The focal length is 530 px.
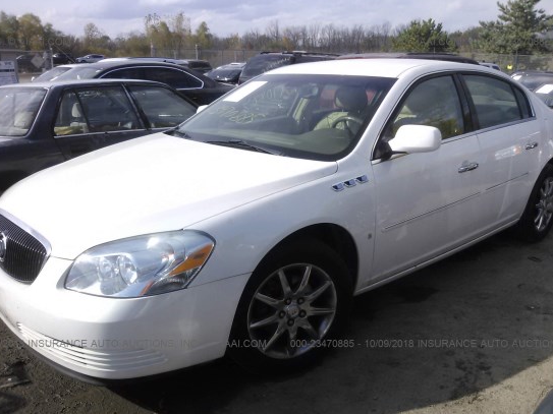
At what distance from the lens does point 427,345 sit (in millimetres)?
3198

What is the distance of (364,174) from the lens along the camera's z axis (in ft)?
9.97

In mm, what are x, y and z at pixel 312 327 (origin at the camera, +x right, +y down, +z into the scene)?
(198, 668, 2938)

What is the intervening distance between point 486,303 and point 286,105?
6.52 ft

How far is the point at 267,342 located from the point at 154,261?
79 cm

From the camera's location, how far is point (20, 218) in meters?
2.76

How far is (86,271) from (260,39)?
212ft

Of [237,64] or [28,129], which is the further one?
[237,64]

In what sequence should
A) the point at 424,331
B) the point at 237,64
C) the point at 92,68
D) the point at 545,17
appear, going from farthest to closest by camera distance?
the point at 545,17 > the point at 237,64 > the point at 92,68 > the point at 424,331

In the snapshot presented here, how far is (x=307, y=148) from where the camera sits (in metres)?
3.18

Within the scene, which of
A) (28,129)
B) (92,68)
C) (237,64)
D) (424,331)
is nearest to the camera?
(424,331)

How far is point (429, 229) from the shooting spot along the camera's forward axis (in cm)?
348

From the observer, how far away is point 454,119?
377 centimetres

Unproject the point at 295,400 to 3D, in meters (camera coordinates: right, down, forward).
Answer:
(0.10, 0.99, 2.69)

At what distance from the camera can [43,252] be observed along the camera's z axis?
248cm

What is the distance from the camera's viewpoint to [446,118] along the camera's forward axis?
12.2 feet

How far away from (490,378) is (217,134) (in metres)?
2.27

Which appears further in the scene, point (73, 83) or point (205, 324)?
point (73, 83)

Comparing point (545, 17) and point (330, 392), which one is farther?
point (545, 17)

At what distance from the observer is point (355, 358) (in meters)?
3.07

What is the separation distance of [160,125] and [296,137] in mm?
2823

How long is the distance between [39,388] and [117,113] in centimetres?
336

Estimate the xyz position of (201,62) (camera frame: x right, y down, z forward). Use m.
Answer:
(-3.11, -5.96, 22.11)
